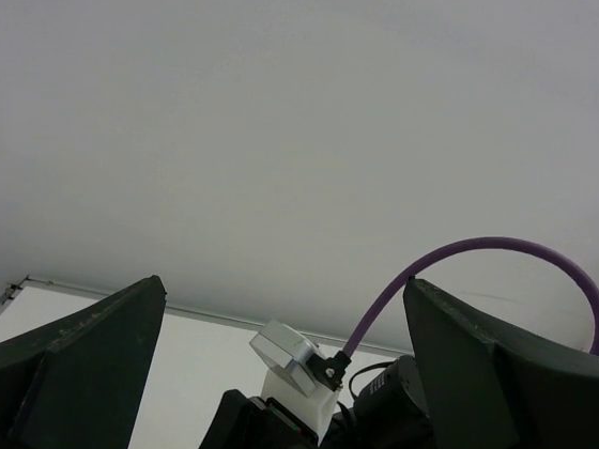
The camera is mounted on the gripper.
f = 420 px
[request] Check whether the distance from the camera to the spot at pixel column 558, row 128 exceeds 400 millimetres.
[reply] yes
[request] Checking: how far is the spot at pixel column 63, row 126 from my camera right now? (Unit: millimetres)
[reply] 672 millimetres
[request] How far into the scene is the spot at pixel column 555, row 349, counting from the camera? (Unit: millimetres)
[reply] 82 millimetres
[request] distance camera the spot at pixel column 537, row 65
(Unit: millimetres)
[reply] 716 millimetres
[request] the depth at the spot at pixel column 106, row 256? (Unit: millimetres)
[reply] 767 millimetres
